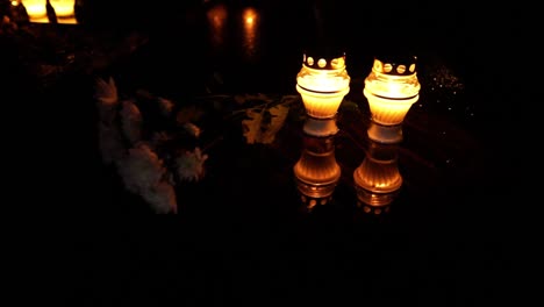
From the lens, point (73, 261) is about eight hundred six millimetres away.
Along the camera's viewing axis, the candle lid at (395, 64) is eight hundred forty-one millimetres out.
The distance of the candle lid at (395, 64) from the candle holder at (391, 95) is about fifty-five millimetres.
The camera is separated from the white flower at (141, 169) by seven hundred fifty-one millimetres.
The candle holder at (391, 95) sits eight hundred sixty-eight millimetres from the camera.
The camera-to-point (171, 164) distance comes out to seven hundred eighty-eight millimetres.
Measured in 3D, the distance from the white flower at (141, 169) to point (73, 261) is one hundred ninety-eight millimetres.
